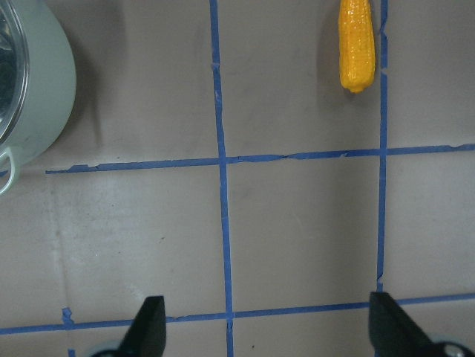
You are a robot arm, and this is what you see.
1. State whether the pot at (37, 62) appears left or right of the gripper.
left
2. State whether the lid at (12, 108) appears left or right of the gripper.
left
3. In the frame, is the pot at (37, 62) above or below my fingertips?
above
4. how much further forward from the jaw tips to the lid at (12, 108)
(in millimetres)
198
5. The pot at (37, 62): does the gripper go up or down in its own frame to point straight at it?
up
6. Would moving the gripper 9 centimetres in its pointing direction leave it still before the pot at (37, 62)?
yes
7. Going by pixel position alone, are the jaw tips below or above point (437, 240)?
below
